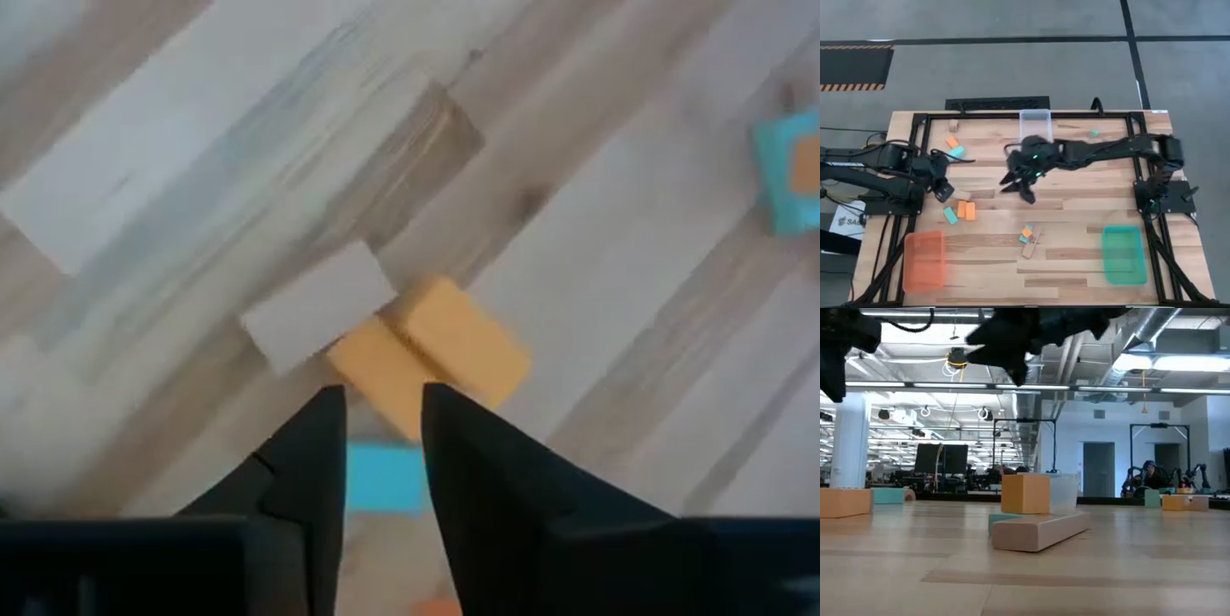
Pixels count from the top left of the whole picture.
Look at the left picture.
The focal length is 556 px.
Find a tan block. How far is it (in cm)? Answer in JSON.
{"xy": [315, 303], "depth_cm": 23.4}
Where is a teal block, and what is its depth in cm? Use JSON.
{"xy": [381, 476], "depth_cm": 25.9}
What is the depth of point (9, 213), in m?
0.231
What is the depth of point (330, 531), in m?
0.076
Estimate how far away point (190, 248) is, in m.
0.248
